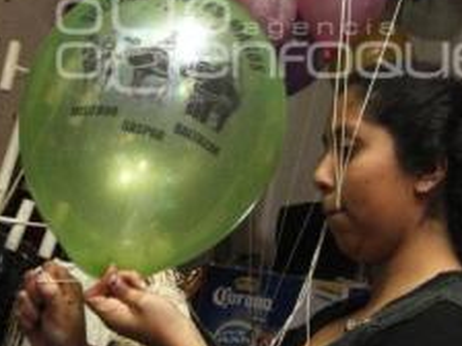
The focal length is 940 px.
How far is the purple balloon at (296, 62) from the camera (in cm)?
257.8
